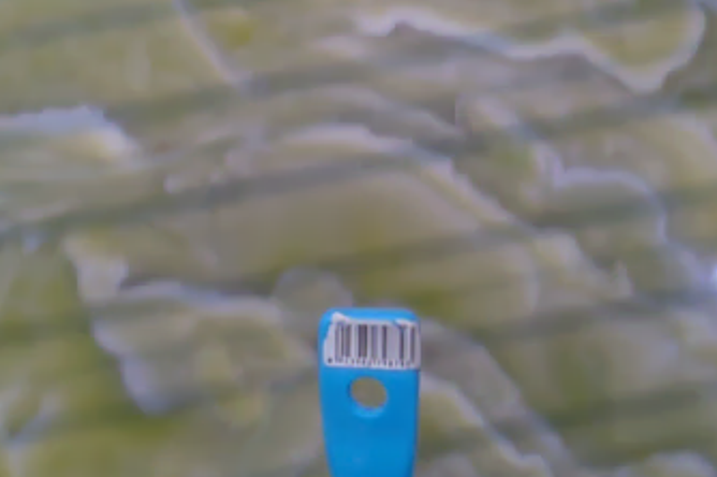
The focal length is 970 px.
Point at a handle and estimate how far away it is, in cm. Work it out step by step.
Pixel: (370, 435)
Edges: (325, 442), (417, 442)
Apparent span = 417 - 325 = 92 px
Physical span ≈ 1.5 cm
Distance = focal length · physical span / apparent span = 970 · 1.5 / 92 = 15.8 cm
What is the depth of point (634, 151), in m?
0.396
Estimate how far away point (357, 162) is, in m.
0.396
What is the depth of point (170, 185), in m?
0.396
